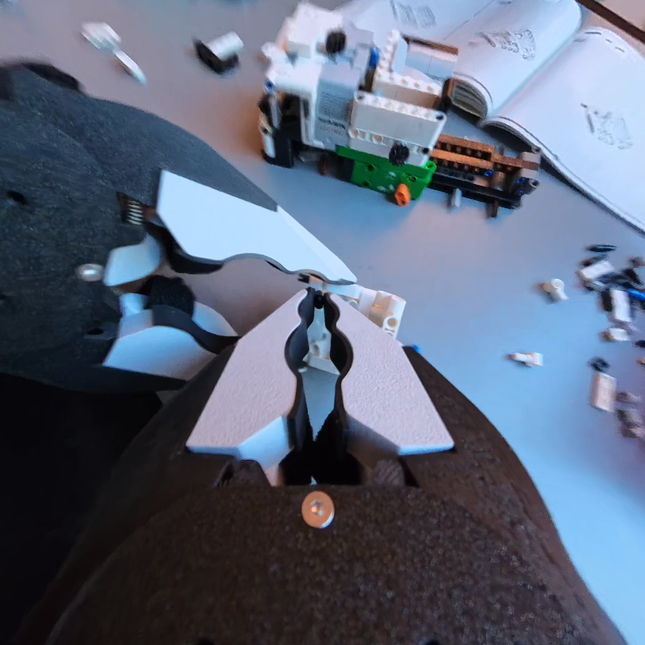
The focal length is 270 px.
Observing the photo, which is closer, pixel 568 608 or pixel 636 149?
pixel 568 608

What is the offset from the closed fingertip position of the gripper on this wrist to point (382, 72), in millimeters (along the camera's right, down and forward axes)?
(38, -139, 15)

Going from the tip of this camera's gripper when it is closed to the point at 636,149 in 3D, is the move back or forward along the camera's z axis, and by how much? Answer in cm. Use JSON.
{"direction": "forward", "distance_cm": 9.0}

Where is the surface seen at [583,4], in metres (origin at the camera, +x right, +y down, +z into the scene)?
(0.297, -0.362, 0.308)

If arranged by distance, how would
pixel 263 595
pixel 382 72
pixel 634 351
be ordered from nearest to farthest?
pixel 263 595 < pixel 382 72 < pixel 634 351

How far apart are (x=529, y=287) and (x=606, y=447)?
0.370 feet

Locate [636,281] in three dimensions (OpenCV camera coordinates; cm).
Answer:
(23.6, -3.1, 20.3)

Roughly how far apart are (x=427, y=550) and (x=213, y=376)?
6.7 centimetres

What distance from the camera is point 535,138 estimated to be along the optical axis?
9.04 inches

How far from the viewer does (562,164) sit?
0.229 metres

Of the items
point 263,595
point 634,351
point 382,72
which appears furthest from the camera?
point 634,351

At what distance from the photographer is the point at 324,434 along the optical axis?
16.5cm

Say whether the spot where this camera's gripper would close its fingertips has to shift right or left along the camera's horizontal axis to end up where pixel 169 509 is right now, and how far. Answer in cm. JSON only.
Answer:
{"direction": "left", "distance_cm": 2.7}

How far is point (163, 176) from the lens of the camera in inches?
3.37

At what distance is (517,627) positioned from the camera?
3.7 cm

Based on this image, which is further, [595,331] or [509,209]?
[509,209]

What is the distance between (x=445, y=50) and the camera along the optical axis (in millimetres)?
179

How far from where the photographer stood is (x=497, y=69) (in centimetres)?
23.5

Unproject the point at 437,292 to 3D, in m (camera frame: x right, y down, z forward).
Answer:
(0.084, -0.022, 0.198)

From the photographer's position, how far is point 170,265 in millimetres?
125

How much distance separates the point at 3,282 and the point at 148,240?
0.156ft

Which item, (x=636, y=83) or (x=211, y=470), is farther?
(x=636, y=83)

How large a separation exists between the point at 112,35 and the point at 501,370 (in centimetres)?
43.0

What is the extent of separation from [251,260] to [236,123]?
0.431 feet

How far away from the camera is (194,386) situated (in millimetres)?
80

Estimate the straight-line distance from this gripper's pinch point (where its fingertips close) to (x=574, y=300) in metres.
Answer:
0.194

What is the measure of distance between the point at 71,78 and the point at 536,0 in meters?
0.420
